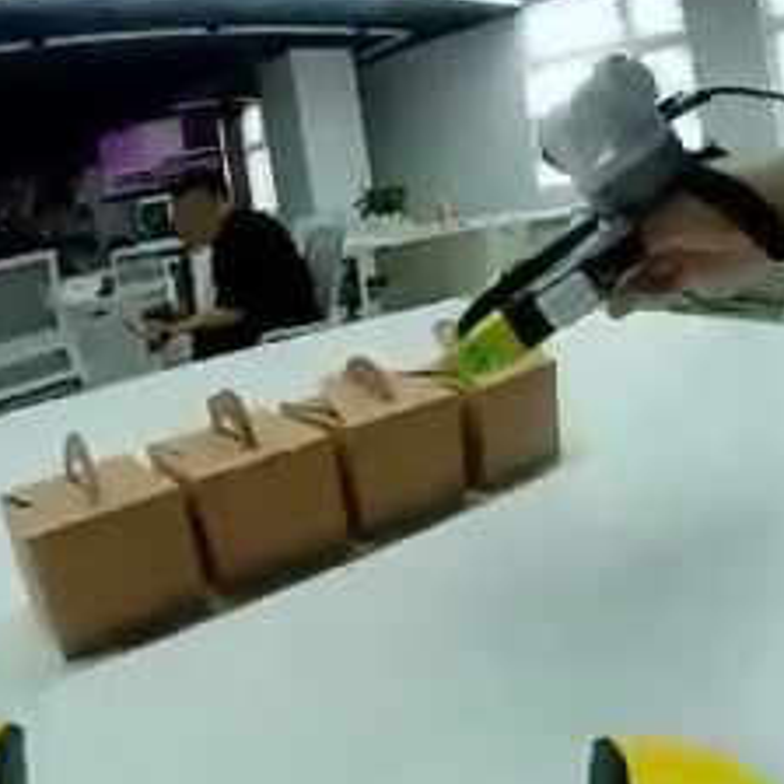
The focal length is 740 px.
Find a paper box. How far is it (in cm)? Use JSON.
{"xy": [400, 449], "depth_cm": 50.3}
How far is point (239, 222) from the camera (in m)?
2.646
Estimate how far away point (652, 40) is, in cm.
432.1
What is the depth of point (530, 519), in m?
0.490
